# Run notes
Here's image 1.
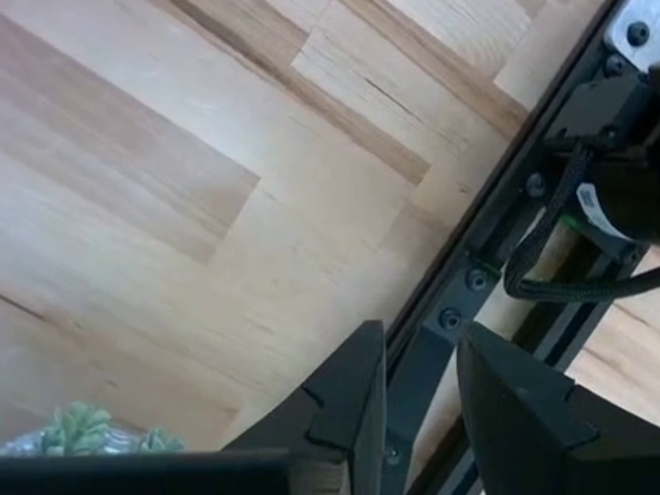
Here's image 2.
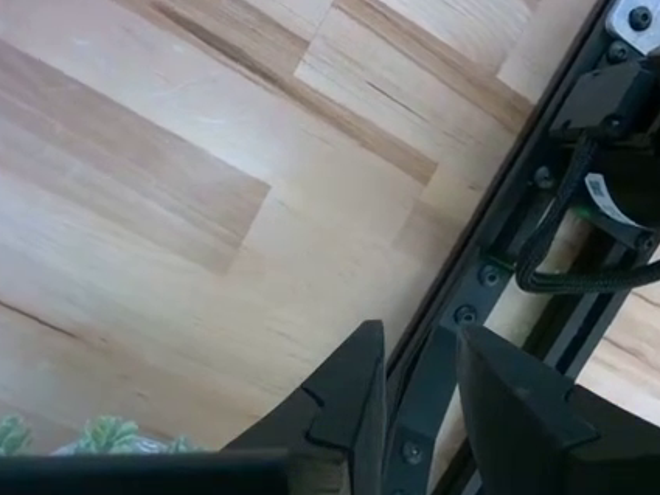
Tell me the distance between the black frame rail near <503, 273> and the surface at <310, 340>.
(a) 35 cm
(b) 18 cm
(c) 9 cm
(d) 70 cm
(c) 9 cm

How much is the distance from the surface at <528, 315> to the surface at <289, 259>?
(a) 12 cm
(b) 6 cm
(a) 12 cm

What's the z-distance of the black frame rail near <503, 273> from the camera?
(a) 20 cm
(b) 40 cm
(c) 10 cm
(a) 20 cm

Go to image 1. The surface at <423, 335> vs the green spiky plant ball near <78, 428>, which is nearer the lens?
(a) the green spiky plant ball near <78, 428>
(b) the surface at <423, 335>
(a) the green spiky plant ball near <78, 428>

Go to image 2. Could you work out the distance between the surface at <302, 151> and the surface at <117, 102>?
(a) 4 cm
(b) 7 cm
(b) 7 cm

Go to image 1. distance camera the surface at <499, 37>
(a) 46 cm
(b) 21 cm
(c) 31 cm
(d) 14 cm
(b) 21 cm

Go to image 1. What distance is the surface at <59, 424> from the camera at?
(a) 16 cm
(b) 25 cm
(a) 16 cm

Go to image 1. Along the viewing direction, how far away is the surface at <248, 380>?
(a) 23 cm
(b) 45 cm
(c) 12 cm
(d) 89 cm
(a) 23 cm

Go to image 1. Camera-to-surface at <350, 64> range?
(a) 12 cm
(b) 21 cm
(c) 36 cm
(b) 21 cm

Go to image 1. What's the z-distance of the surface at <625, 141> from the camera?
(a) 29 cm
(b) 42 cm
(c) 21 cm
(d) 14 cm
(d) 14 cm

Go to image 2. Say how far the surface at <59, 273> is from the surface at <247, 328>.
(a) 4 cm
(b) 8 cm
(b) 8 cm

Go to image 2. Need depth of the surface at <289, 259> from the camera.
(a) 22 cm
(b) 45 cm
(a) 22 cm

